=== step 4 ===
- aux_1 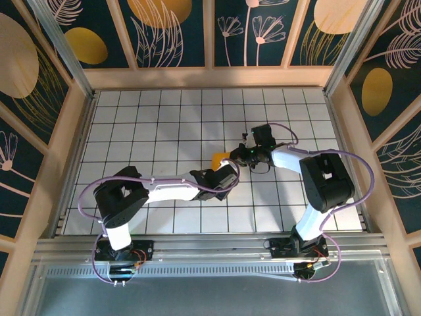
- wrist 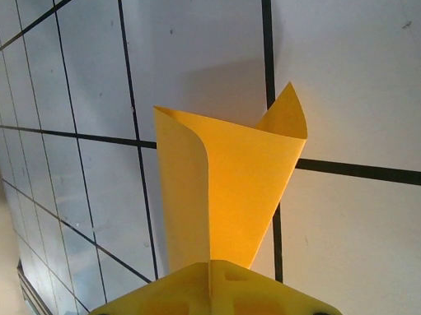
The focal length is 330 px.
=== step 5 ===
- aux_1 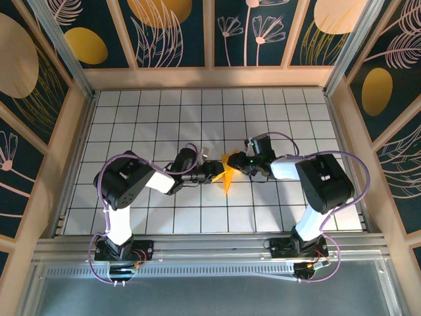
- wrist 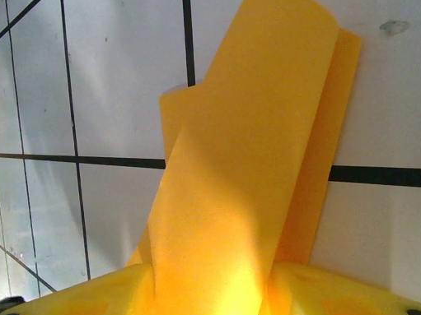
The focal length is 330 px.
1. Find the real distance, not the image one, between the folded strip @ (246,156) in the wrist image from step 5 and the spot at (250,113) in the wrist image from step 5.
11 millimetres
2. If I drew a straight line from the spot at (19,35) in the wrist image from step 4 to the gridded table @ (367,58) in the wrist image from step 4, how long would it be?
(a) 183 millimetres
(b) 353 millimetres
(b) 353 millimetres
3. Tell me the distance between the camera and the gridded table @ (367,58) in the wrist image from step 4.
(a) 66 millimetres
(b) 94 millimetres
(b) 94 millimetres
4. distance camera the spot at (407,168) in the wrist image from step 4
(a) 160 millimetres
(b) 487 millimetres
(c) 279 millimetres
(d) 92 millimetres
(d) 92 millimetres
